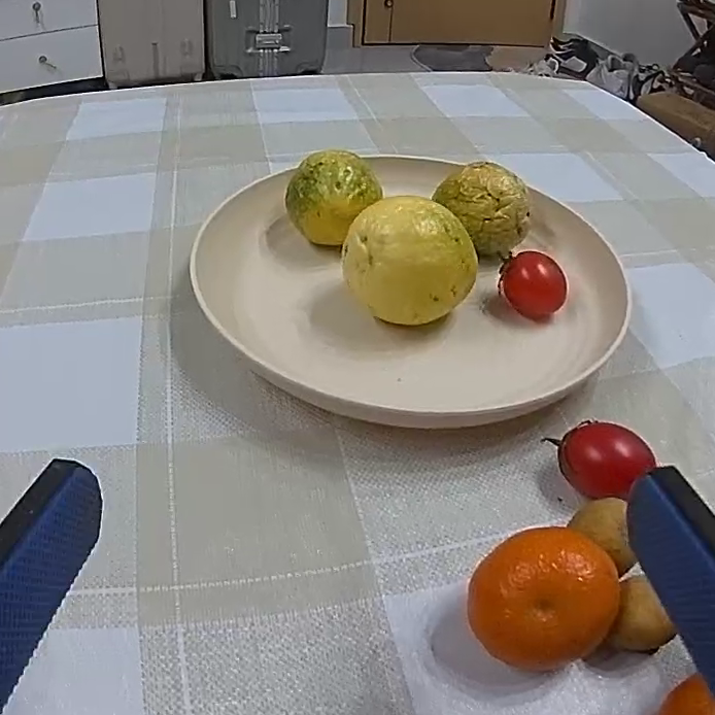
need width of the tomato at pixel (531, 280)
Report lengths in mm. No need to be exact.
About 33 millimeters across.
What is the depth value of the beige plate (mm)? No need to be exact.
The depth is 337 millimeters.
how far the tomato at pixel (531, 280) from the beige plate at pixel (278, 299)
Report lengths in mm. No need to be exact.
Around 134 millimeters, point to point.
